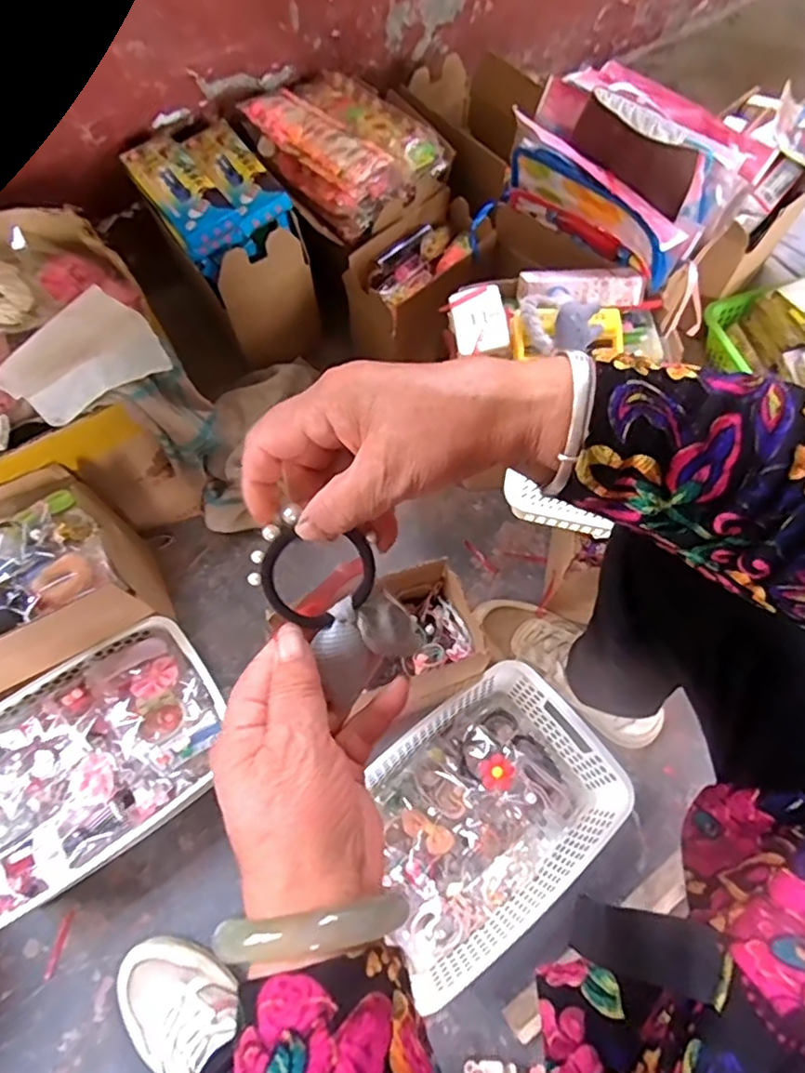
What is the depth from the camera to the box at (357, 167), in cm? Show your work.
Edges: (250, 98), (382, 229)
Real span across the line of sight ≈ 25.2 cm
Apparent span = sqrt((382 - 250)^2 + (229 - 98)^2) = 186 px
Focal length ≈ 630 px
Depth = focal length * real span / apparent span = 630 * 25.2 / 186 = 85.4 cm
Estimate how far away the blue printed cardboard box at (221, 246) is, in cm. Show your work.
Edges: (168, 130), (311, 353)
Real span across the line of sight ≈ 37.0 cm
Apparent span = sqrt((311 - 168)^2 + (353 - 130)^2) = 265 px
Depth = focal length * real span / apparent span = 630 * 37.0 / 265 = 88.0 cm
